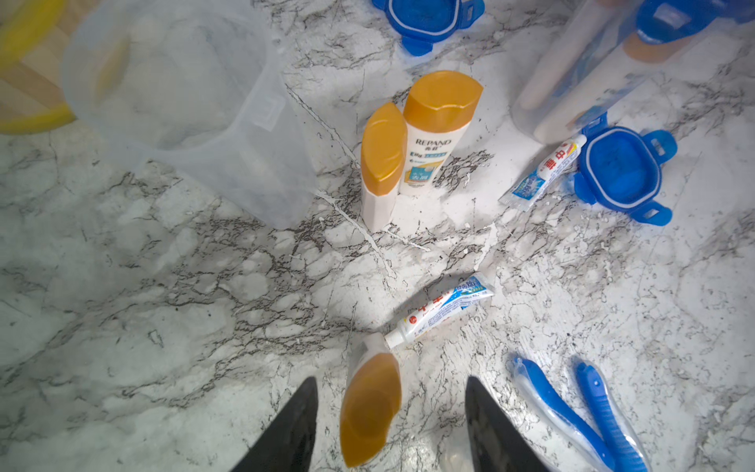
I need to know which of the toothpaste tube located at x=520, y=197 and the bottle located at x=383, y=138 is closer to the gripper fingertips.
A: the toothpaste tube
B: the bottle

B

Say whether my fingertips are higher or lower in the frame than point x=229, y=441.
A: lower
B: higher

B

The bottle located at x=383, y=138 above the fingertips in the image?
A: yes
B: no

A

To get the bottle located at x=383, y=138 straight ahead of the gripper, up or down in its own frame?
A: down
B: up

B

